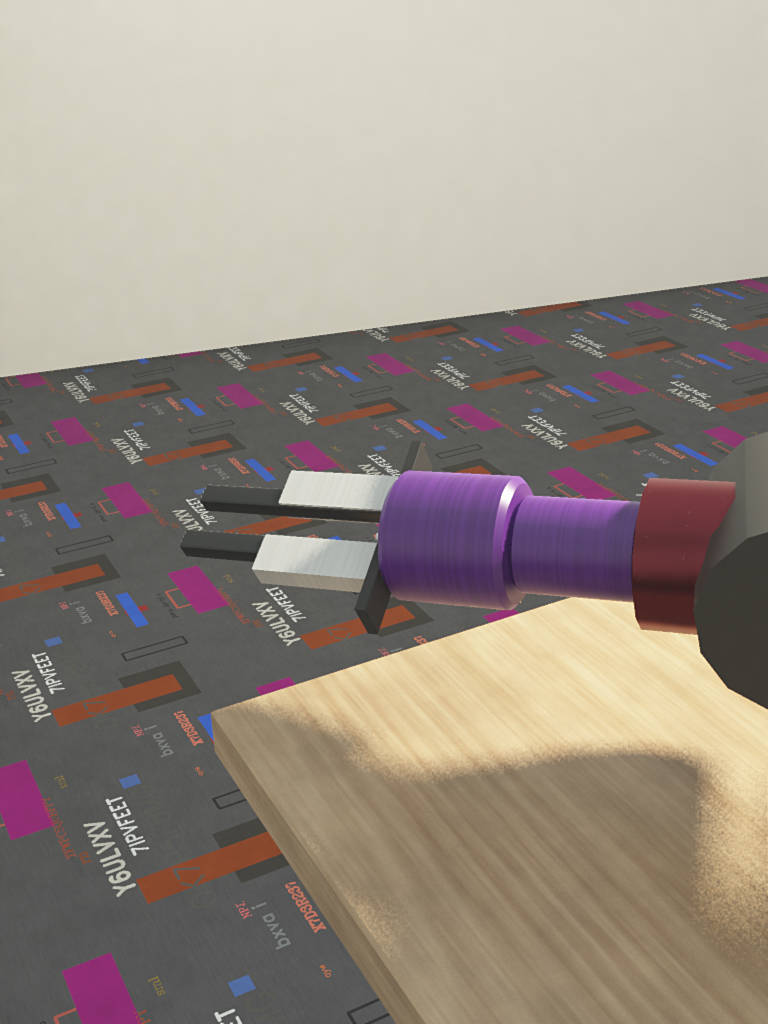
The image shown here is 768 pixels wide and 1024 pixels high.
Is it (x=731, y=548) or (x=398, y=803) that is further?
(x=398, y=803)

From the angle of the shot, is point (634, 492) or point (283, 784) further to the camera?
point (634, 492)

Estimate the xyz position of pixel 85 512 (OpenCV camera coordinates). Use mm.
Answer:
(-571, 1, 2398)

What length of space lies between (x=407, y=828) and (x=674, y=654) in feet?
0.678

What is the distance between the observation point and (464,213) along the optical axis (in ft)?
10.726

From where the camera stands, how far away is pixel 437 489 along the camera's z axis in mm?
609

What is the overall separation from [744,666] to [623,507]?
0.094m

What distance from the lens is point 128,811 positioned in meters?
1.623

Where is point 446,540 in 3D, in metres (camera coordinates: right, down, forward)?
(0.030, 0.014, 0.596)

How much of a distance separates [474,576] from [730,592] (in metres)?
0.125

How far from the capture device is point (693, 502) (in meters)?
0.558

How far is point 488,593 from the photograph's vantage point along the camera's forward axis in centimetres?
59.8

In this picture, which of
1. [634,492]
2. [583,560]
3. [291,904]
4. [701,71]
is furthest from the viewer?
[701,71]

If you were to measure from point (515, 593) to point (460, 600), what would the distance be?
0.027 m

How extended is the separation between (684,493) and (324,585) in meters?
0.187

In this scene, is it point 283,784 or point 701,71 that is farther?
point 701,71

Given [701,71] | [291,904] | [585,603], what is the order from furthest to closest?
[701,71]
[291,904]
[585,603]

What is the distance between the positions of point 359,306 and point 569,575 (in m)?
2.766

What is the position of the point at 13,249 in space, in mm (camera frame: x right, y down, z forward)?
(-873, -618, 2954)

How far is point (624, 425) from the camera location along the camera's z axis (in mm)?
2700

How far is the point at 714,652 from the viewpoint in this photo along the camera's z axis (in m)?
0.537

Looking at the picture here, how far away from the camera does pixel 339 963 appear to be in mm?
1386

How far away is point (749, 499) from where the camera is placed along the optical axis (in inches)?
21.24
